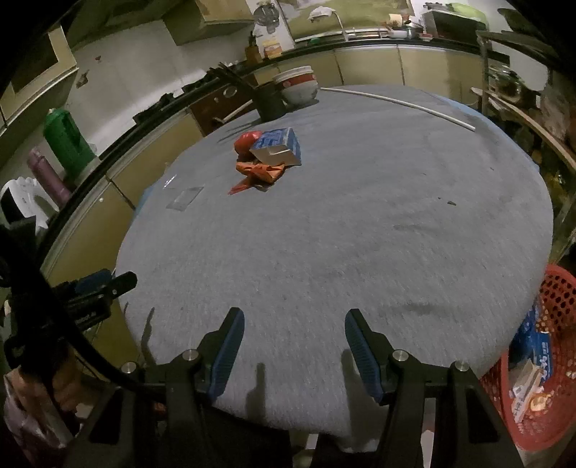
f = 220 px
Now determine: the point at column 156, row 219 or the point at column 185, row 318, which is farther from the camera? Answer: point at column 156, row 219
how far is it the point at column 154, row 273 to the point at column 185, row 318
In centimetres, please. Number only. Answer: 11.5
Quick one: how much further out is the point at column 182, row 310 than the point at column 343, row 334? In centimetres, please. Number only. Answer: 6.3
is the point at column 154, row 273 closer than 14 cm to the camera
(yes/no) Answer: no
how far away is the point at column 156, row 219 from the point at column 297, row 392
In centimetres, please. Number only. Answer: 39.8
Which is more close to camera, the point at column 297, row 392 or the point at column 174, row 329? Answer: point at column 297, row 392
